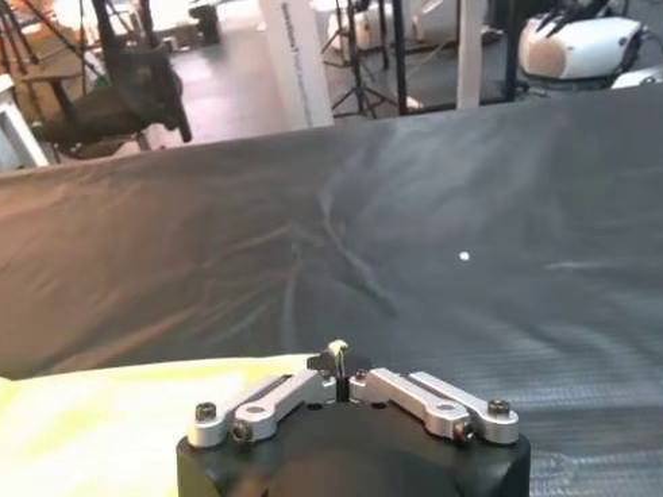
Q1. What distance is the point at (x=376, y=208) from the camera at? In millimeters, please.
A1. The depth is 335 millimeters.

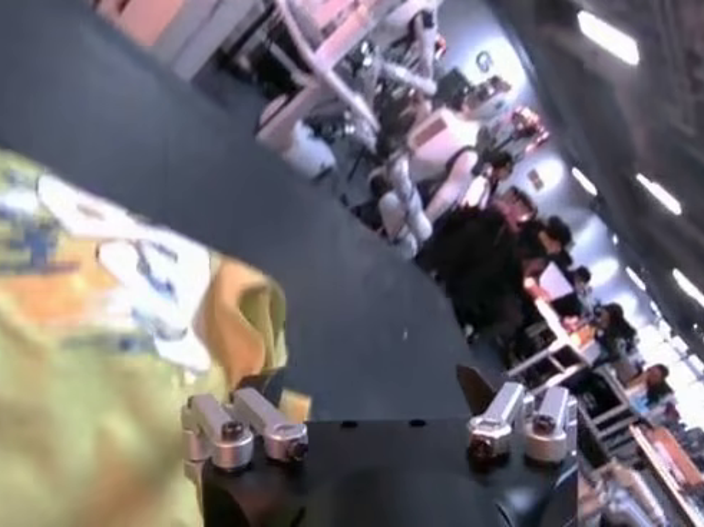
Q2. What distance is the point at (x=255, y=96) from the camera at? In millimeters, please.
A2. The depth is 3478 millimeters.

